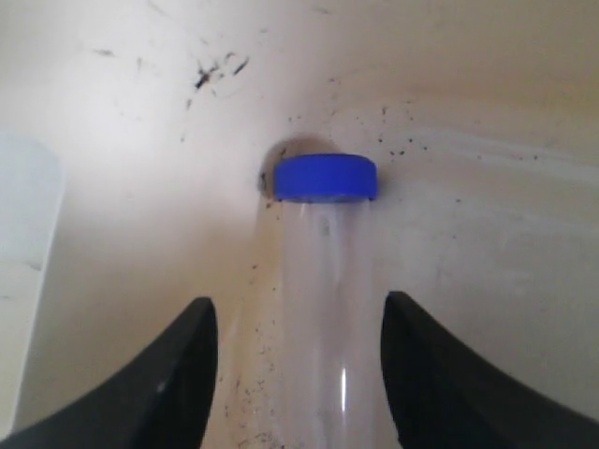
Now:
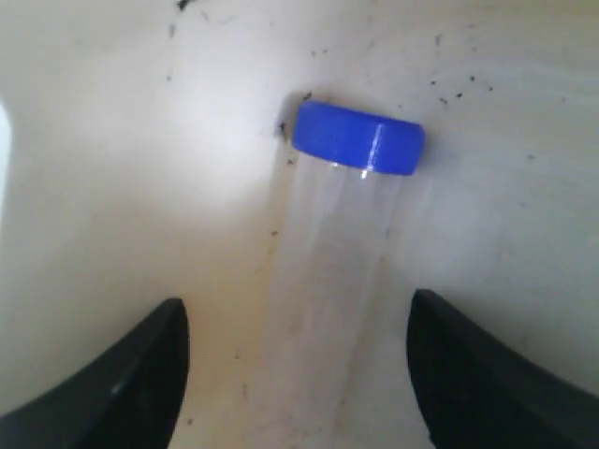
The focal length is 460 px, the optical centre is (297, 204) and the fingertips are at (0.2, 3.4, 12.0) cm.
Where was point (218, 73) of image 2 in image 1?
[218, 133]
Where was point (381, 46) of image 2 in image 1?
[340, 113]
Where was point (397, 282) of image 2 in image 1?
[370, 292]
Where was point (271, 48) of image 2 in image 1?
[259, 113]
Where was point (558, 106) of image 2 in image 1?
[474, 161]
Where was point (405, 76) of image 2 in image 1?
[359, 136]
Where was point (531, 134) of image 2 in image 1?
[458, 182]
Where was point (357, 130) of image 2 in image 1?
[333, 169]
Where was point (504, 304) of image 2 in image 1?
[448, 310]
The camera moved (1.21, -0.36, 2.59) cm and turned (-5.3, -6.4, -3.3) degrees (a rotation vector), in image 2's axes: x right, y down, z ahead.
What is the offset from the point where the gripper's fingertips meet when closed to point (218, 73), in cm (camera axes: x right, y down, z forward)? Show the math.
Same point in image 1: (218, 133)
Lens distortion: small
With the camera's turn undone = (218, 133) rotated by (5.3, 6.4, 3.3) degrees = (275, 87)
Shift in x = 275 - 218 = 57 px
Pixels from centre = 275 - 297 = -22 px
Depth = (focal length * move right - pixels from centre * move ahead) / shift = (460 * 1.21 - (-22) * 2.59) / 57 = (556.6 - (-56.98)) / 57 = 613.58 / 57 = 10.8 cm
Right of the camera = (x - centre x) * depth / focal length = (218 - 297) * 10.8 / 460 = -1.9 cm
Down from the camera = (y - centre y) * depth / focal length = (73 - 204) * 10.8 / 460 = -3.1 cm
From the fingertips = (right, down, depth) - fingertips = (-1.9, -3.1, 10.8) - (0.2, 3.4, 12.0) = (-2.1, -6.5, -1.2) cm
If I closed now, would that point be between the fingertips? no
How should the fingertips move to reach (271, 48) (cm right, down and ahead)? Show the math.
Same point in image 1: (259, 113)
Lens distortion: small
With the camera's turn undone = (259, 113) rotated by (5.3, 6.4, 3.3) degrees = (317, 67)
Shift in x = 317 - 271 = 46 px
Pixels from centre = 317 - 297 = 20 px
Depth = (focal length * move right - pixels from centre * move ahead) / shift = (460 * 1.21 - 20 * 2.59) / 46 = (556.6 - 51.8) / 46 = 504.8 / 46 = 11.0 cm
Right of the camera = (x - centre x) * depth / focal length = (271 - 297) * 11.0 / 460 = -0.6 cm
Down from the camera = (y - centre y) * depth / focal length = (48 - 204) * 11.0 / 460 = -3.7 cm
From the fingertips = (right, down, depth) - fingertips = (-0.6, -3.7, 11.0) - (0.2, 3.4, 12.0) = (-0.8, -7.1, -1.0) cm
If I closed now, would that point be between the fingertips? no
